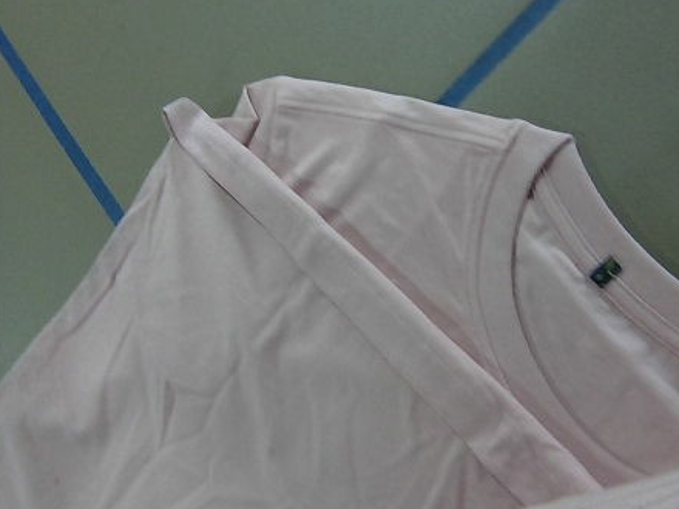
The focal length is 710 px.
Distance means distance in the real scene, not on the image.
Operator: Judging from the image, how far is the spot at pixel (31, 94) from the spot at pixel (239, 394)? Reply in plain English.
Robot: The distance separating the spot at pixel (31, 94) and the spot at pixel (239, 394) is roughly 24.2 cm.
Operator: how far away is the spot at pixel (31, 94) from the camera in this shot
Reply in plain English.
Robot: Looking through the camera, the spot at pixel (31, 94) is about 46.1 cm away.
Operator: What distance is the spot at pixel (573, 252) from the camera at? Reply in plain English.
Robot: From where the picture was taken, the spot at pixel (573, 252) is about 30.0 cm away.
